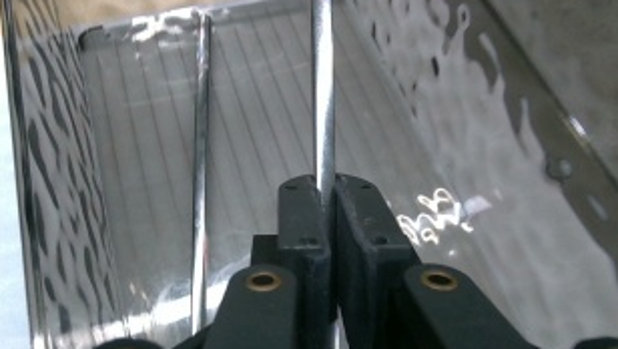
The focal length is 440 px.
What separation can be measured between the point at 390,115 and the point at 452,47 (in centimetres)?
5.0

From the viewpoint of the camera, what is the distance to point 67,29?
207 millimetres

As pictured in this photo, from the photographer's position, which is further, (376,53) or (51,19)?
(376,53)

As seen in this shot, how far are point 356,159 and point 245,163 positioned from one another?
5.1 centimetres

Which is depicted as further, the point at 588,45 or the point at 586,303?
the point at 588,45

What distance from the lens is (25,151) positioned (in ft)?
0.360

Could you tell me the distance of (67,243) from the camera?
0.400 ft

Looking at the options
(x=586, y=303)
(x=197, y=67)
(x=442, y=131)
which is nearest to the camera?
(x=586, y=303)

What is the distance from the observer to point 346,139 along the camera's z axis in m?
0.208

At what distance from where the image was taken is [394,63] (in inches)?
8.69

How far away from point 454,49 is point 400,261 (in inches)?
4.93

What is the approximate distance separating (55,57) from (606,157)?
0.749ft

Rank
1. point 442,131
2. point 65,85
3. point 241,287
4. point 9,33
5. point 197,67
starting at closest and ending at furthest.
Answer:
point 241,287 → point 9,33 → point 65,85 → point 442,131 → point 197,67

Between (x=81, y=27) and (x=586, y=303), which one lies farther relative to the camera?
(x=81, y=27)

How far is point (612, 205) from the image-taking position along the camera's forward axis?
0.126 meters

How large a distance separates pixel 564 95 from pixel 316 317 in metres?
0.174

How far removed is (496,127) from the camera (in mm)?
163

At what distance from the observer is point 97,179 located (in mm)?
181

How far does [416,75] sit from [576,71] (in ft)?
0.215

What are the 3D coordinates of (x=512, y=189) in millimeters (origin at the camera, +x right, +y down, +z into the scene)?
(75, 6, 163)

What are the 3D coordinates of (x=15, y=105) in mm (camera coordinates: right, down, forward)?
(-78, -18, 111)

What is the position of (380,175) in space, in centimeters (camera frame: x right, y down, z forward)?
(3.2, 0.1, 20.1)

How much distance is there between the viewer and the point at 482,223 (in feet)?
0.606
